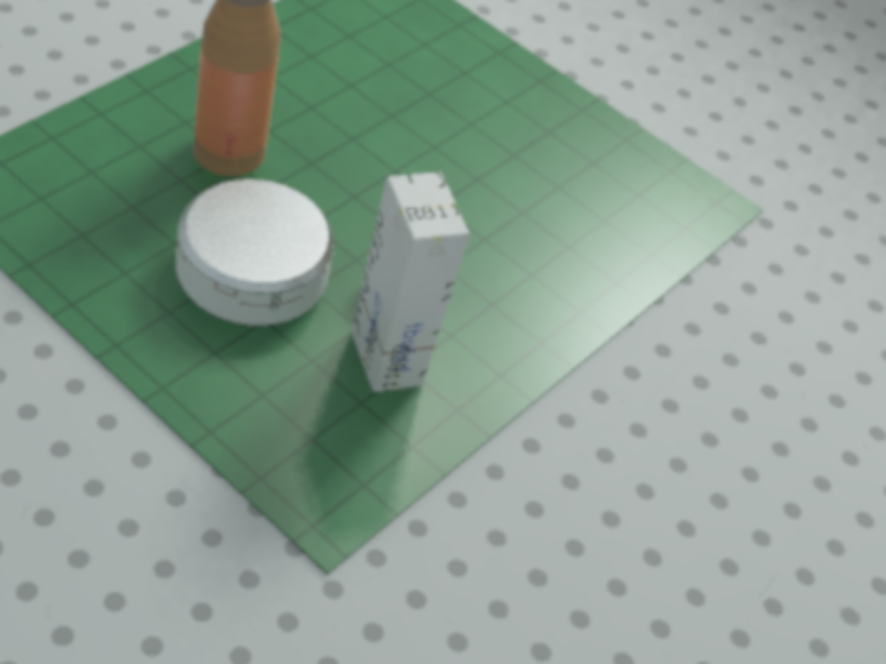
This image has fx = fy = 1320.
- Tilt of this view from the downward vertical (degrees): 42
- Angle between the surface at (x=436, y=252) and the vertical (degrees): 0
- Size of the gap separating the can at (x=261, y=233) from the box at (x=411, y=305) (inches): 1
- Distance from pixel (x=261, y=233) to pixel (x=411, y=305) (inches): 4
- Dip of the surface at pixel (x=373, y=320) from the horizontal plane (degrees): 90
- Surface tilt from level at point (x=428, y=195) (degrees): 0
